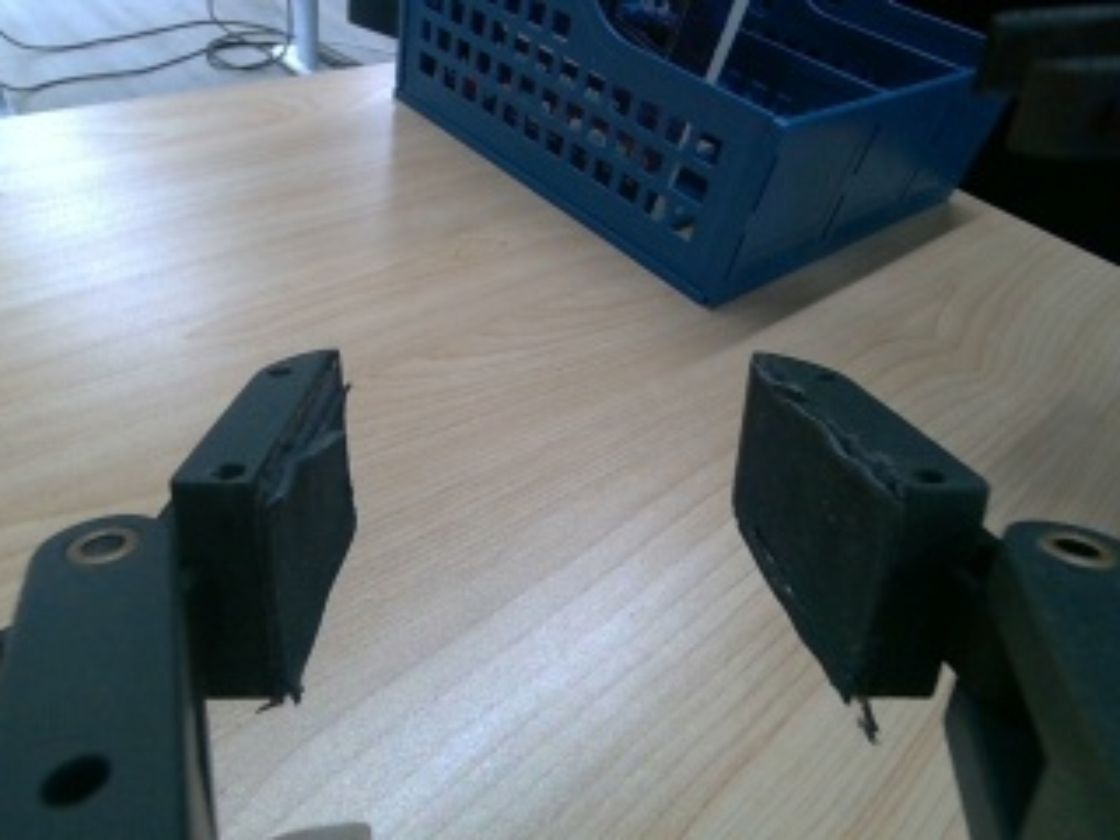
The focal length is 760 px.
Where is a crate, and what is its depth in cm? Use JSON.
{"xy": [729, 183], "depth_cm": 31.9}
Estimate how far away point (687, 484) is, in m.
0.27
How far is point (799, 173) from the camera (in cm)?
32.4
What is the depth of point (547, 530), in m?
0.24
